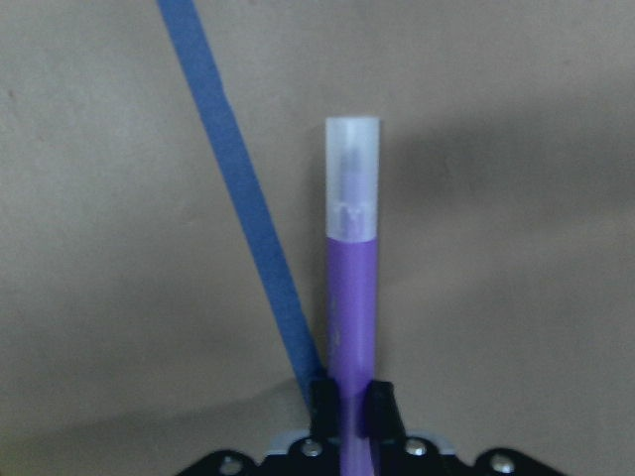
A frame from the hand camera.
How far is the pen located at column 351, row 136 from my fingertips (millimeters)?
Around 92 millimeters to the pen located at column 351, row 136.
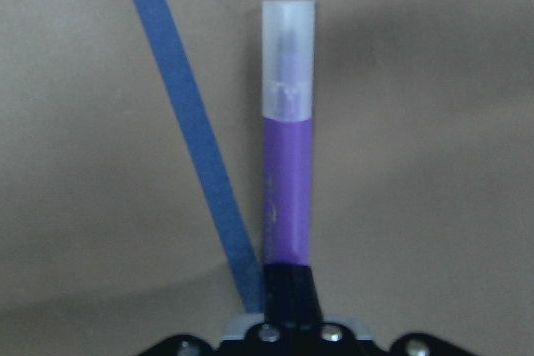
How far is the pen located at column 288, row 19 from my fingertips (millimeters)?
Around 91 millimeters to the pen located at column 288, row 19.
